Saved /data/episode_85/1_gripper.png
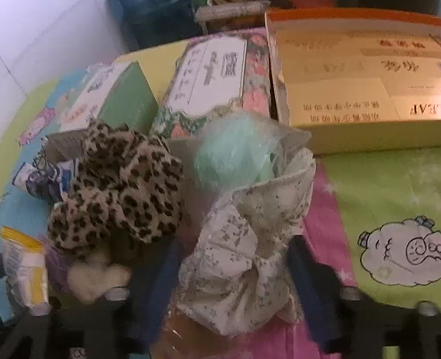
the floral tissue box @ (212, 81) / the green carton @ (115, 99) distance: 8.3 cm
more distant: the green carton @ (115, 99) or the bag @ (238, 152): the green carton
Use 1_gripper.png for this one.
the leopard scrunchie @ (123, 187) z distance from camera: 14.3 cm
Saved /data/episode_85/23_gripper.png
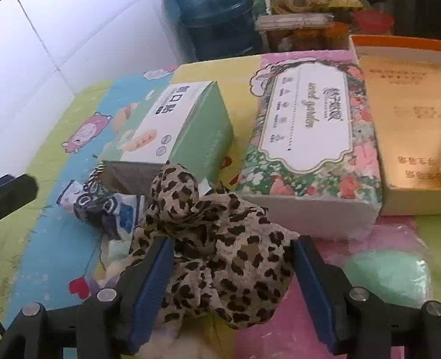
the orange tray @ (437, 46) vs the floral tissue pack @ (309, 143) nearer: the floral tissue pack
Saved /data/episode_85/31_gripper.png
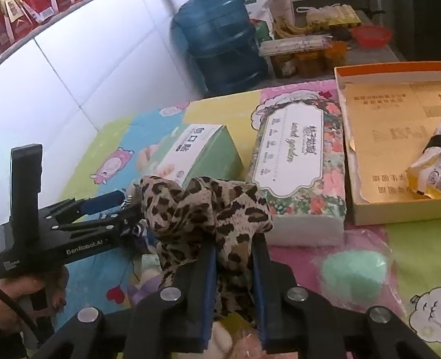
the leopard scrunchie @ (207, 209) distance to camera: 11.3 cm
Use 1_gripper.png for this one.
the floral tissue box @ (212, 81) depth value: 19.1 cm
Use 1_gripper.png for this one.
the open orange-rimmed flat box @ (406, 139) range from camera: 17.5 cm
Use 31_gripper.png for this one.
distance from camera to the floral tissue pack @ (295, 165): 21.0 cm
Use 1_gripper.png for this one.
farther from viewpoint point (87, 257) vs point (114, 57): point (114, 57)
